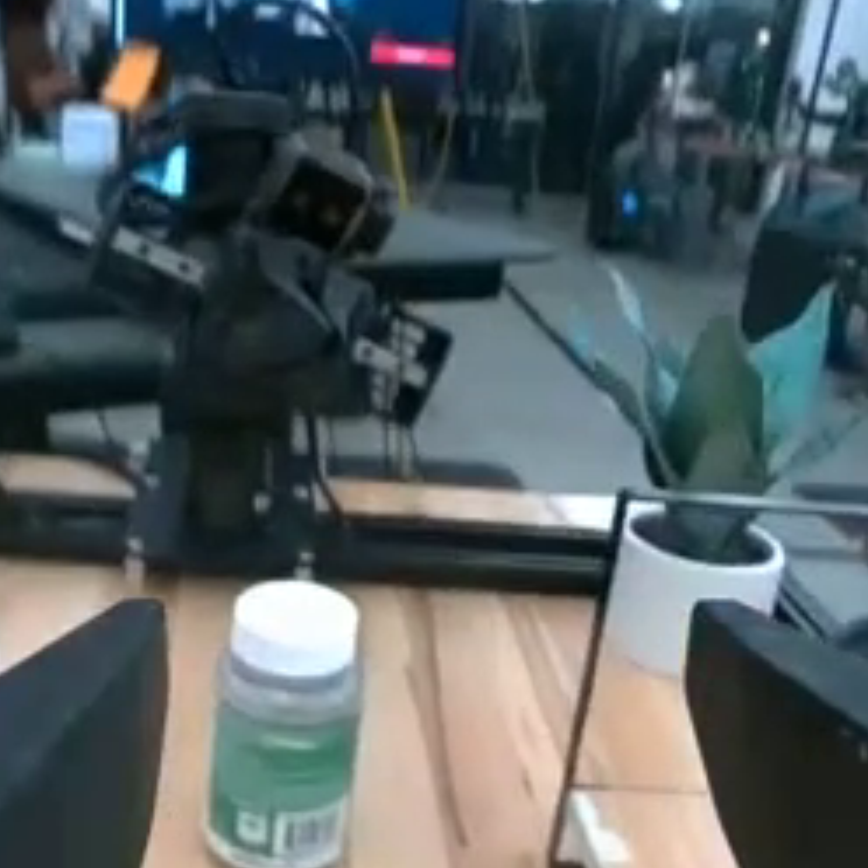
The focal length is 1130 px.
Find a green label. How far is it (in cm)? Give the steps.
Pixel: (278, 761)
Endpoints: (216, 781), (348, 798)
Size in the image = √((348 − 216)² + (798 − 781)²) = 133 px
Physical size ≈ 5.4 cm
Distance = focal length × physical size ÷ size in the image = 1130 × 5.4 ÷ 133 = 45.9 cm
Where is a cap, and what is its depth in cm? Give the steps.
Pixel: (292, 617)
Endpoints: (236, 630), (355, 630)
Size in the image = 355 − 236 = 119 px
Physical size ≈ 4.7 cm
Distance = focal length × physical size ÷ size in the image = 1130 × 4.7 ÷ 119 = 44.6 cm
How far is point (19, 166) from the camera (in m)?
1.378
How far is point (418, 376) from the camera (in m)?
0.575
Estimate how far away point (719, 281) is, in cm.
474.3
